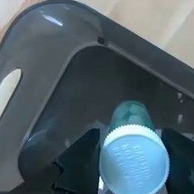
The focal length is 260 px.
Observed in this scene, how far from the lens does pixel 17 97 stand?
0.199 meters

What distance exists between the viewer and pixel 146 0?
0.579 feet

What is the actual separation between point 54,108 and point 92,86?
34 millimetres

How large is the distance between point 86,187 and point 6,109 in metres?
0.150

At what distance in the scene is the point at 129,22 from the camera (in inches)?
7.09

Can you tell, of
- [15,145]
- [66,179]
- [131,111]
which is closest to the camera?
[66,179]

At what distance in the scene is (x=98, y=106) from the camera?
190mm

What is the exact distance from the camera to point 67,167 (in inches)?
2.79

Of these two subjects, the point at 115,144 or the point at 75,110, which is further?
the point at 75,110

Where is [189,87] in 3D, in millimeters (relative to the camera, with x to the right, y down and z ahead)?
(64, -6, 177)

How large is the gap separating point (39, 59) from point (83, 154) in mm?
128

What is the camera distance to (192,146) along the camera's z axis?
8.5cm

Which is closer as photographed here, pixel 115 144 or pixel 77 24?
pixel 115 144

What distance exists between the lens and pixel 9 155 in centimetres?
20.7

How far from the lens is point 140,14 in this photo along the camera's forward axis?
0.585ft

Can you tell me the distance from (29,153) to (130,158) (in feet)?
0.443

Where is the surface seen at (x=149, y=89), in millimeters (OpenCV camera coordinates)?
(37, -5, 182)
